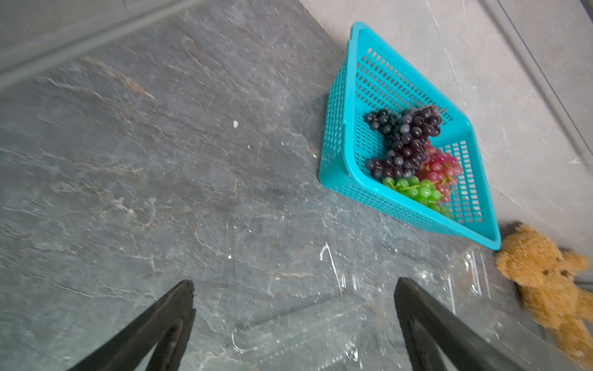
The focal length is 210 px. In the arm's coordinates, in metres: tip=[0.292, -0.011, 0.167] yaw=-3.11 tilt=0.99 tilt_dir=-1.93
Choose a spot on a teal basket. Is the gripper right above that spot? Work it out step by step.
Teal basket: pixel (377, 81)
Going straight down, the gripper lands at: (222, 283)
Error right in the image ~ 0.223 m
Error up in the image ~ 0.314 m
Image right, in the arm's axes = (cos(yaw), sin(yaw)) = (cos(-3.11), sin(-3.11)) = (-1.000, -0.032)
Image up, in the arm's axes = (-sin(yaw), cos(yaw)) = (0.032, -1.000)
Move = error right * image right + error up * image up = 0.223 * (-1.000, -0.032) + 0.314 * (0.032, -1.000) = (-0.213, -0.321) m
Target = tip + move = (0.292, -0.011) + (-0.213, -0.321) = (0.079, -0.332) m
Distance to move = sqrt((-0.213)**2 + (-0.321)**2) = 0.385 m
Lined up (within 0.02 m)? 0.385 >= 0.02, so no
